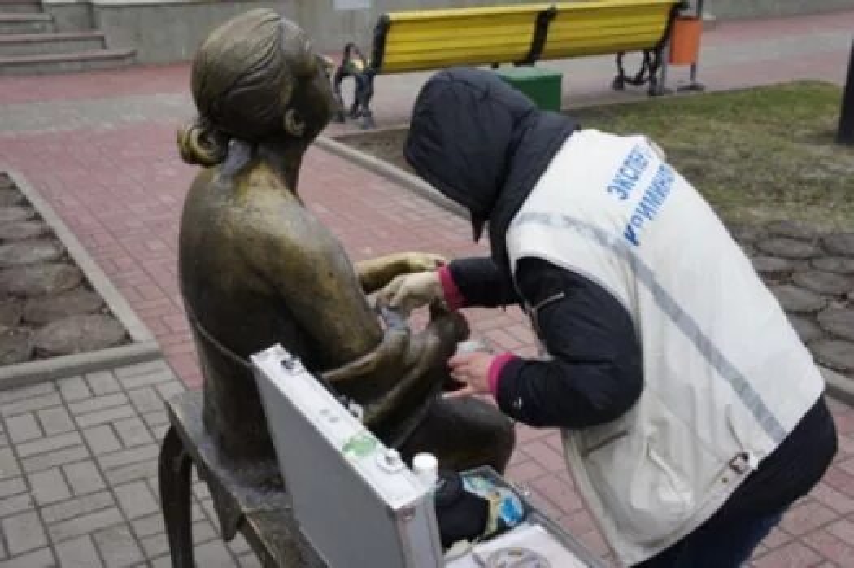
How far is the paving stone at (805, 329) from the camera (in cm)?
505.3
